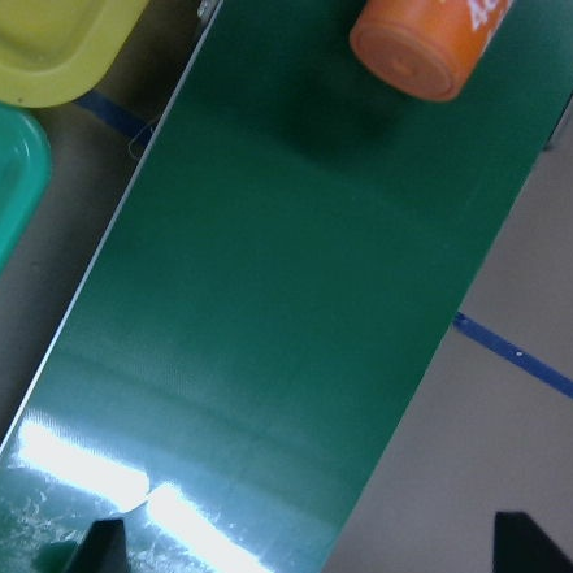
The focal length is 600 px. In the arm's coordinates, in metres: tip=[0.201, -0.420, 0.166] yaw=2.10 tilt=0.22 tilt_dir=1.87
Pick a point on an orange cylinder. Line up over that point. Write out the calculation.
Orange cylinder: pixel (424, 46)
Where the gripper would land: (242, 419)
Gap right in the picture ≈ 0.046 m
Gap up in the picture ≈ 0.134 m
Picture right, in the arm's axes = (cos(yaw), sin(yaw)) = (cos(2.10), sin(2.10)) = (-0.505, 0.863)
Picture up, in the arm's axes = (-sin(yaw), cos(yaw)) = (-0.863, -0.505)
Move = gap right · picture right + gap up · picture up = 0.046 · (-0.505, 0.863) + 0.134 · (-0.863, -0.505) = (-0.139, -0.028) m
Goal = tip + move = (0.201, -0.420) + (-0.139, -0.028) = (0.062, -0.448) m
Distance to move = √((-0.139)² + (-0.028)²) = 0.142 m
Already lined up (within 0.02 m)? 0.142 ≥ 0.02, so no
